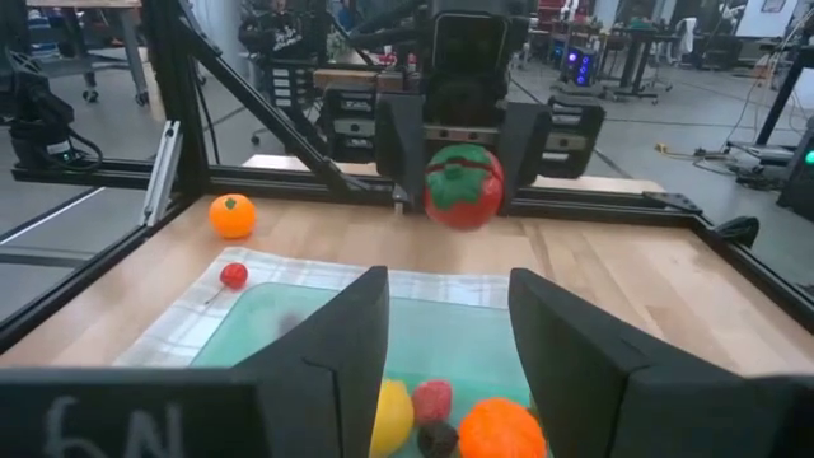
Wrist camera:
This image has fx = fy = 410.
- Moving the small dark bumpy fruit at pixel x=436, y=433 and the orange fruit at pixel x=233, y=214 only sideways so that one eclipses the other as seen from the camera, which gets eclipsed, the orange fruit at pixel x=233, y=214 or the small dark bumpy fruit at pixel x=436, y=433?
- the orange fruit
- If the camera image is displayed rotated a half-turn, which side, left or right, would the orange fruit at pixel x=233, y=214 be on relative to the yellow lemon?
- right
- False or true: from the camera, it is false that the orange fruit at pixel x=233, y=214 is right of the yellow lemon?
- true
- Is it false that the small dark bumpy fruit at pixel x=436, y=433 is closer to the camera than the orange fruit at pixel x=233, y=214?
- no
